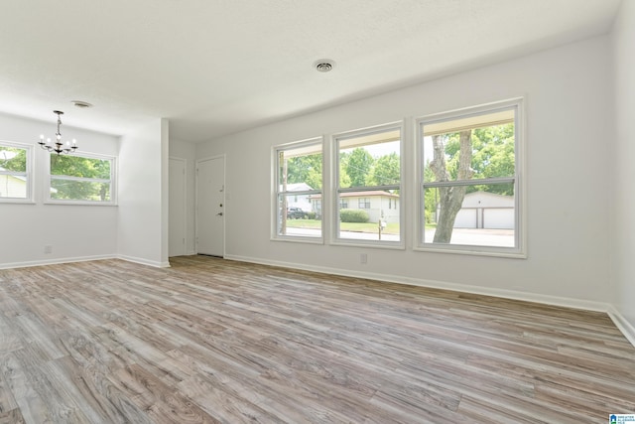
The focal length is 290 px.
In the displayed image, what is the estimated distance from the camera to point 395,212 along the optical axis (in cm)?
389

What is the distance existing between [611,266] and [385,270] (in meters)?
2.16

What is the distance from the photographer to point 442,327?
2273 mm

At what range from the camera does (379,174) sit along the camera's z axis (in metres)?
4.06

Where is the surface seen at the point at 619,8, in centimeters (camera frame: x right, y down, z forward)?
(239, -161, 229)

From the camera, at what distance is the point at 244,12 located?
2.35 metres

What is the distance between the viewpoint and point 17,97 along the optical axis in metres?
4.00

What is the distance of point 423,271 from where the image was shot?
11.7ft

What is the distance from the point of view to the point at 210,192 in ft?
20.6

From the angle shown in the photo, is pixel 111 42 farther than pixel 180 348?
Yes

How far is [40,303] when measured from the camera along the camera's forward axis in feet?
9.36

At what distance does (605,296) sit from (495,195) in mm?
1287

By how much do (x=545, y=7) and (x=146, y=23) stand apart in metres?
3.27

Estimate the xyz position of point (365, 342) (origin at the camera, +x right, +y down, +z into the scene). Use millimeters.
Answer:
(334, 902, 2012)

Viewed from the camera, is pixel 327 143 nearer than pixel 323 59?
No

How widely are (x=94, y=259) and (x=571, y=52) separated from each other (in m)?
7.70

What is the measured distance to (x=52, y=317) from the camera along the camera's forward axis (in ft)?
8.09

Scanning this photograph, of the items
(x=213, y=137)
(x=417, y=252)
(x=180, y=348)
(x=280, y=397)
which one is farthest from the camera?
(x=213, y=137)

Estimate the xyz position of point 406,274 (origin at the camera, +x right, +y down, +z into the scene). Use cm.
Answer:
(113, 79, 369)

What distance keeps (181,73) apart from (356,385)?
3611mm

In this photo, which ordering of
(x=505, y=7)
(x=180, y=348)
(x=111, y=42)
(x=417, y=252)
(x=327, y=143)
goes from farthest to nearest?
(x=327, y=143) > (x=417, y=252) > (x=111, y=42) > (x=505, y=7) > (x=180, y=348)

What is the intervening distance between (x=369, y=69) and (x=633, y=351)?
321 centimetres

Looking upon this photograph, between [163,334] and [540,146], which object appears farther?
[540,146]
